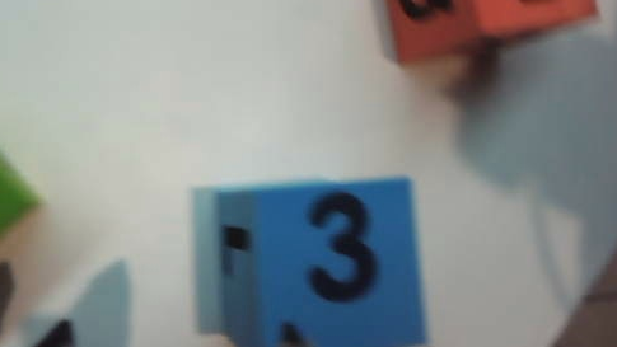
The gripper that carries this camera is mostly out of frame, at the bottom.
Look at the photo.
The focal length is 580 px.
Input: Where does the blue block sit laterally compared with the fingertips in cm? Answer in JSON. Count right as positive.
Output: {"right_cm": 3.3}
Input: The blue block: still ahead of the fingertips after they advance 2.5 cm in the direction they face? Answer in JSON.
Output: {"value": true}
